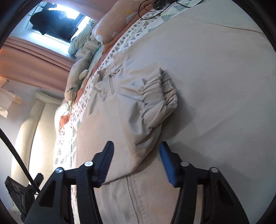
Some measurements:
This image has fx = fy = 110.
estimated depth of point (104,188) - 7 inches.
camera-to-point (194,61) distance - 5 inches.
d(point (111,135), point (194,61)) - 8 inches.
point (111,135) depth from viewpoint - 8 inches.
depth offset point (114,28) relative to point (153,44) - 12 inches.
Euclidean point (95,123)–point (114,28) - 26 inches.
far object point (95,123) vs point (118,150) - Point (95,123).
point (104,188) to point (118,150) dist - 4 inches.
